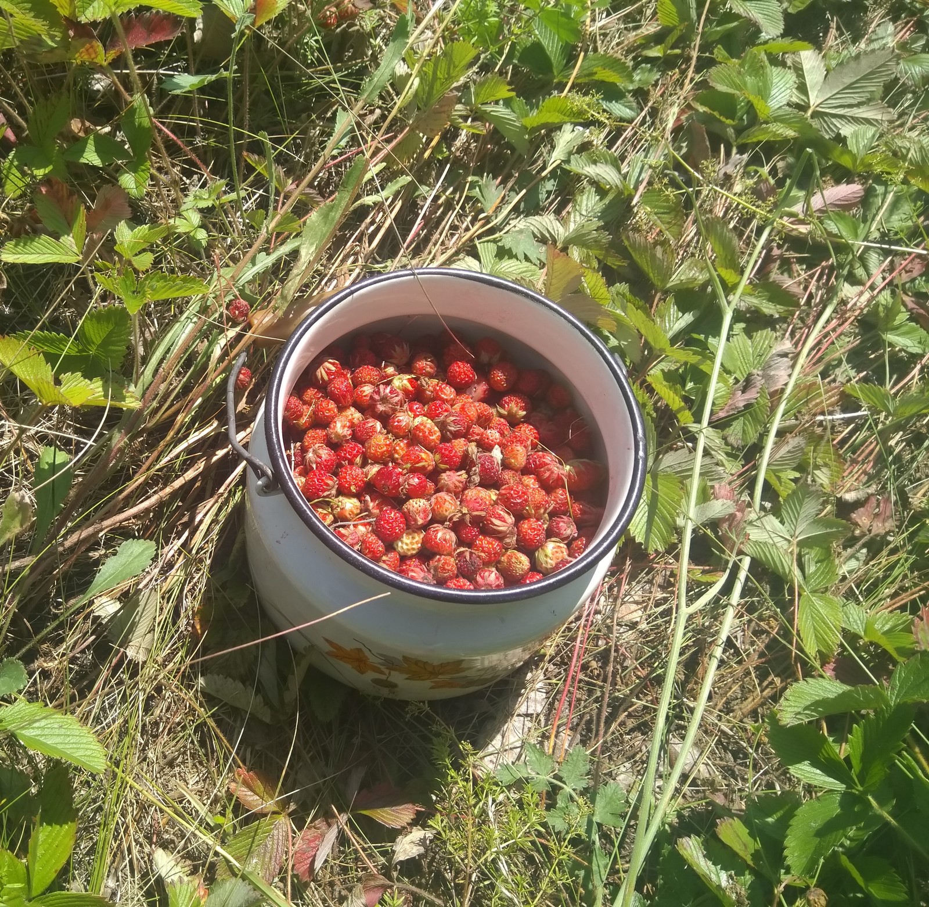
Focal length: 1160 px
From this vantage point, how far off is the reddish strawberry leaf located at (147, 29)? Give it in m. Digits only. -> 0.466
Could you tell me how far apart the white enamel bucket located at (393, 603) and the dark bucket rim located at (396, 577) really are? Give it in m. Digits only. -> 0.022
Can you tell how far the serrated green leaf located at (51, 830) is from the camera? Give it in m. Digits only. -> 0.422
From where the camera stands, is the white enamel bucket located at (393, 603) or point (803, 422) closer? -> white enamel bucket located at (393, 603)
